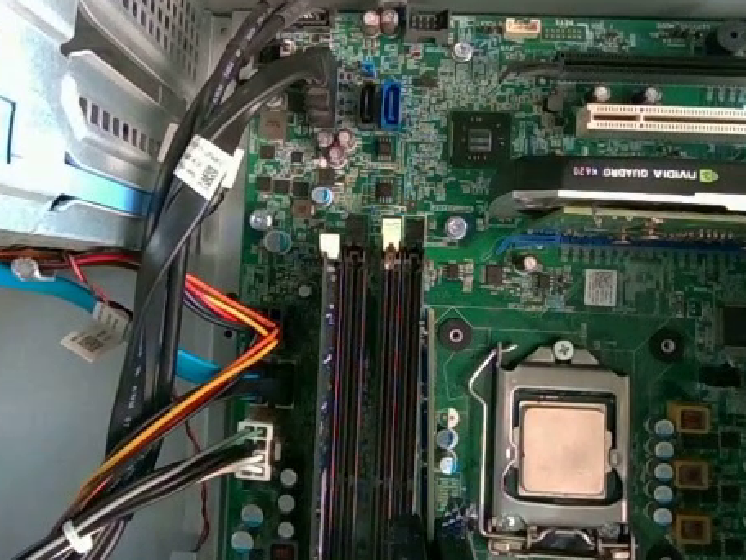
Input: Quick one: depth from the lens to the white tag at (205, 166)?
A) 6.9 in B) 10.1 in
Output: A
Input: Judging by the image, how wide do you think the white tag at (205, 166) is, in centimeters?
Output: 1.2 cm
